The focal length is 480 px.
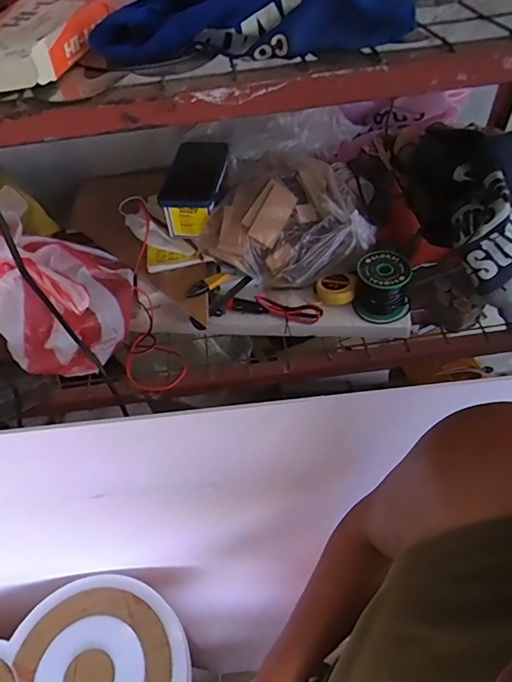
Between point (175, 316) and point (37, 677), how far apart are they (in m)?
0.561

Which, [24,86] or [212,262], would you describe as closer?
[24,86]

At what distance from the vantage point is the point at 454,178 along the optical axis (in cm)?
64.1

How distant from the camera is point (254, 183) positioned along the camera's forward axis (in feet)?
2.354

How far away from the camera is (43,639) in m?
0.720

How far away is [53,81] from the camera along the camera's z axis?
1.209 ft

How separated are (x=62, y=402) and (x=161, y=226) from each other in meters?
0.310

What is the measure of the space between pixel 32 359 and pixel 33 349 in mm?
14

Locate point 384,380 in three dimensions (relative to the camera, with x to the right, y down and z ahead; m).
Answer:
(0.182, 0.056, 0.674)

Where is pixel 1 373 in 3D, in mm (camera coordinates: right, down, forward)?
(-390, 50, 730)

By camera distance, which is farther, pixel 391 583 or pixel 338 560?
pixel 338 560

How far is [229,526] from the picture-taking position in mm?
723

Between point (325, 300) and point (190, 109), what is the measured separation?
36.8 cm

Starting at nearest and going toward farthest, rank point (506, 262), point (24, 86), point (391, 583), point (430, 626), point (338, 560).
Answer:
point (430, 626) < point (391, 583) < point (24, 86) < point (338, 560) < point (506, 262)

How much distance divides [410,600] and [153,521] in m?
0.482

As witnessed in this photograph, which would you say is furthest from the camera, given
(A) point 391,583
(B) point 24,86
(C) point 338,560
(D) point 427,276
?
(D) point 427,276

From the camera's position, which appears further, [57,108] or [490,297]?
[490,297]

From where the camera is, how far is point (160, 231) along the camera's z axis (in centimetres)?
76.0

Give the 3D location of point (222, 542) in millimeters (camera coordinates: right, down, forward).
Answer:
(-53, 322, 760)

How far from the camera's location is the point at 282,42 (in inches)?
14.14

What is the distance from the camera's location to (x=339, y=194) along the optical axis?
654 mm

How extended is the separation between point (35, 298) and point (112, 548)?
0.399 m

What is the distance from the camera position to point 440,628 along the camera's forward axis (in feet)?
0.860
